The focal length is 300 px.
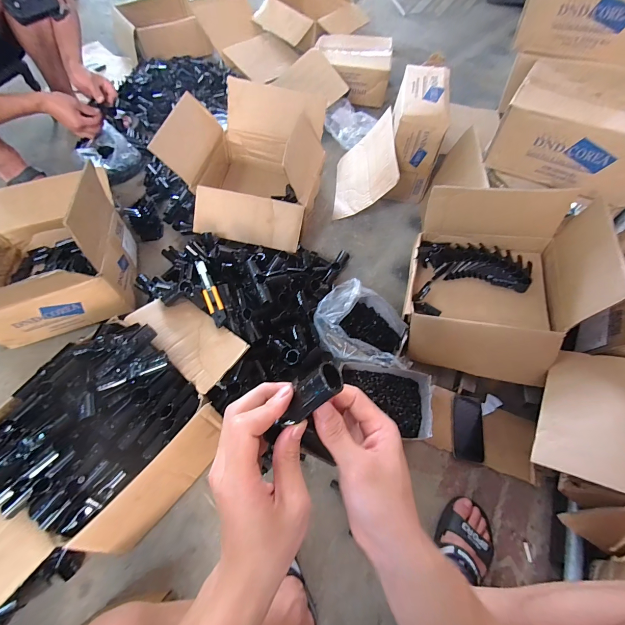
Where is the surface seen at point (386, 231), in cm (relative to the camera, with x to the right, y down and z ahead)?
(24.6, -27.0, 100.8)

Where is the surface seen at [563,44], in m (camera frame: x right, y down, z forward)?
(0.629, -0.674, 0.763)

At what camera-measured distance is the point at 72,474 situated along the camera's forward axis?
1.676 ft

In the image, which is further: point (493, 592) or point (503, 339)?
point (503, 339)

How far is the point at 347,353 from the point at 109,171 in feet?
3.264

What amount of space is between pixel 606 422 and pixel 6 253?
4.617ft

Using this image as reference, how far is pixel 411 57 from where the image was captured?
144.8 centimetres

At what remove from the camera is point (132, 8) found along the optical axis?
57.50 inches

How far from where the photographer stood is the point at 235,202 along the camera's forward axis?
869 millimetres

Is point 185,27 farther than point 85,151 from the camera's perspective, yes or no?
Yes

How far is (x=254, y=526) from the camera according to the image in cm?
20.5

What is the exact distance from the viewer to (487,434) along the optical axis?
2.406 ft

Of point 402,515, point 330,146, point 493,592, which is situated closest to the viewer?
point 402,515

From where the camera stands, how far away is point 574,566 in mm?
577

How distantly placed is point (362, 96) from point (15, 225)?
134.7cm

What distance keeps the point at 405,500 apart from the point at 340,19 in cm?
197.2

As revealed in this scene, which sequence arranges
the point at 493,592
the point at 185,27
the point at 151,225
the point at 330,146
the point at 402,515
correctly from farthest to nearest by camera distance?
the point at 185,27 → the point at 330,146 → the point at 151,225 → the point at 493,592 → the point at 402,515

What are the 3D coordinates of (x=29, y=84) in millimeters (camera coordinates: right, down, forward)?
(-1016, -818, 1090)

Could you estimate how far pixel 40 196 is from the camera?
0.859 m

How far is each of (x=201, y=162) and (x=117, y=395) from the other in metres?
0.682

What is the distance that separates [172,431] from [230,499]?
1.451 ft

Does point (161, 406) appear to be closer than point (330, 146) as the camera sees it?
Yes

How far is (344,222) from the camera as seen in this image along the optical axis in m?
1.028
